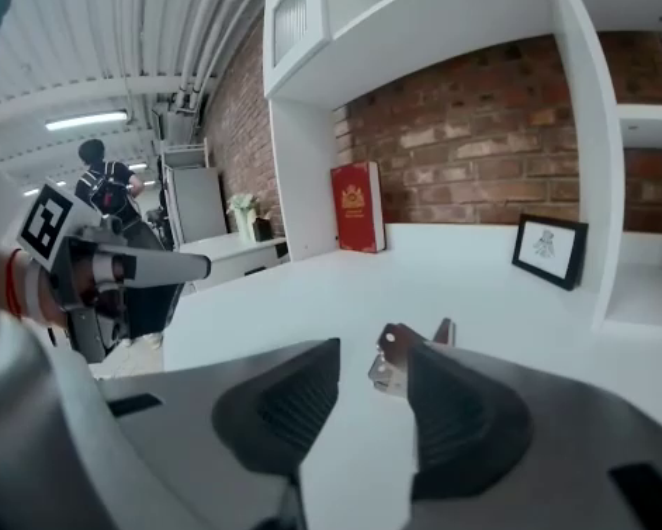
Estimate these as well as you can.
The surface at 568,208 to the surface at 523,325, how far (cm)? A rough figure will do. About 35 centimetres apart.
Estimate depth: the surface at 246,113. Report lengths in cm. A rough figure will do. 140 centimetres, roughly.
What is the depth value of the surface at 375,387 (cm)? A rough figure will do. Close to 20 centimetres.
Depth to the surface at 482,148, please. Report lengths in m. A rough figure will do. Roughly 0.39 metres.
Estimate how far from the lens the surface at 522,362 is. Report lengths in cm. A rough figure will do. I'd estimate 16 centimetres.
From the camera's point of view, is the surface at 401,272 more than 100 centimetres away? No.
